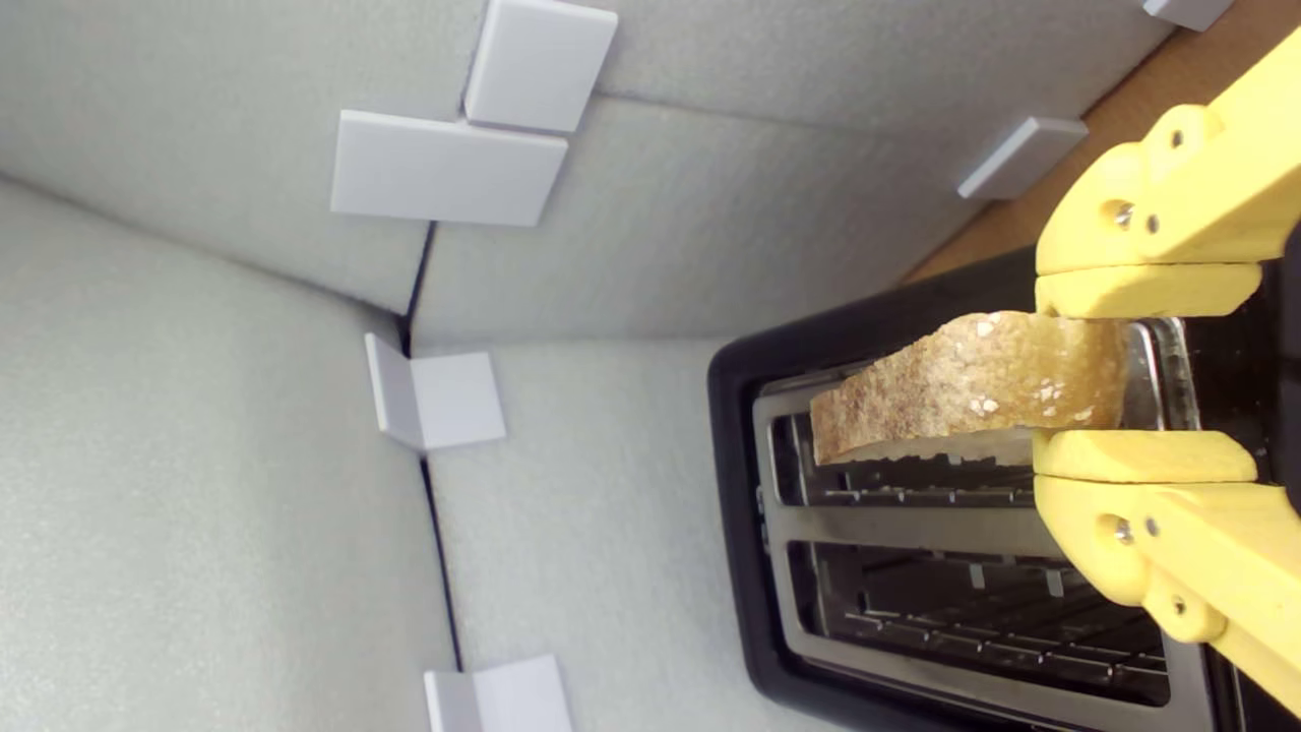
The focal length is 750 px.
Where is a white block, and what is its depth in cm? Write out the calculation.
Pixel: (422, 169)
Opposite edges: (336, 160), (551, 185)
Size in pixels = √((551 - 336)² + (185 - 160)²) = 216 px
Real size ≈ 12.7 cm
Distance from the camera = focal length × real size / size in pixels = 750 × 12.7 / 216 = 44.1 cm
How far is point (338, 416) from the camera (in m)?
0.484
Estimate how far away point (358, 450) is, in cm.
48.7
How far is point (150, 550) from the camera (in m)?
0.333
